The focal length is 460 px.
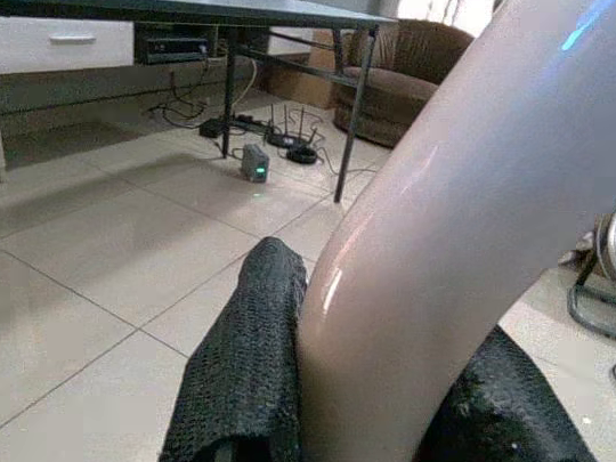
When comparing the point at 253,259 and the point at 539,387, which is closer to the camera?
the point at 539,387

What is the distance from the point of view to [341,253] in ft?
0.206

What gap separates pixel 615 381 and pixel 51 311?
1.202m

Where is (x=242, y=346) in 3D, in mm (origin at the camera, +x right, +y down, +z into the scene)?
(-9, 15, 61)

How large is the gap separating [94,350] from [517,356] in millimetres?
933

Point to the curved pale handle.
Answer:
(473, 244)

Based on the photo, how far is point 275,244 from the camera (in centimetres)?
9.8

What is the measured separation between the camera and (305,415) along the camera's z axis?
2.50 inches

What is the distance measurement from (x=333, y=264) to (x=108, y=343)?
36.67 inches

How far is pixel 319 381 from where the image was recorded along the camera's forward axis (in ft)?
0.201

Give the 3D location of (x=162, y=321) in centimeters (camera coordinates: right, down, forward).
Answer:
(-30.3, 18.7, 95.9)

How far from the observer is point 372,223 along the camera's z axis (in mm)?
61

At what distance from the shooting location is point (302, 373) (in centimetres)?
6.3

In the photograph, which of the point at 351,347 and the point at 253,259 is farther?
the point at 253,259

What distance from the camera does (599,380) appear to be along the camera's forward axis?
1.007 meters

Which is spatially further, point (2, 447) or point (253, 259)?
point (2, 447)

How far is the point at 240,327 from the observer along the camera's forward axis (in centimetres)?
6.4

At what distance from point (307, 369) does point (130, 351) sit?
90.5 cm
